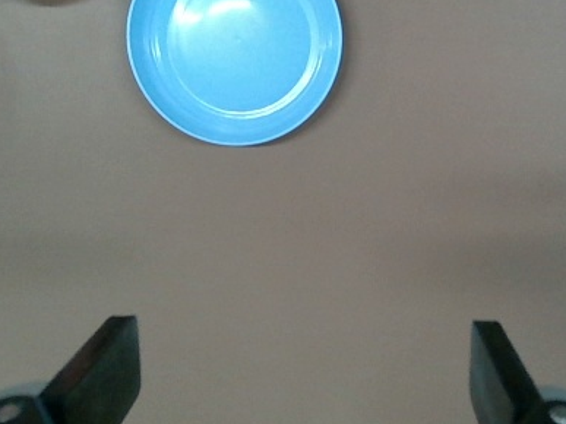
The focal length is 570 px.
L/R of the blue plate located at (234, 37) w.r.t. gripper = Left.
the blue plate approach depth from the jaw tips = 39.3 cm.
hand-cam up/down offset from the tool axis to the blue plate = Up 10.2 cm.
